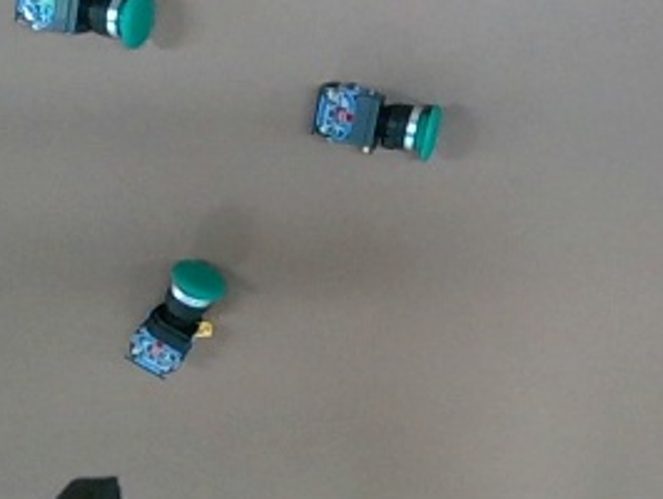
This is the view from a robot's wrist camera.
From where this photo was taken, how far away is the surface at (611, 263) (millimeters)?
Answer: about 643 mm
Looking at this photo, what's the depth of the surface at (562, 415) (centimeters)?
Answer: about 68.5 cm
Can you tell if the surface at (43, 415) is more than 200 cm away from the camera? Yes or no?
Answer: no
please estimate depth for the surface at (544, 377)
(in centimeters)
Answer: about 67.8 cm
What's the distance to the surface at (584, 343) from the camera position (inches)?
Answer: about 26.2 in
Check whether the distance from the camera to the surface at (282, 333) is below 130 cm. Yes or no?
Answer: yes
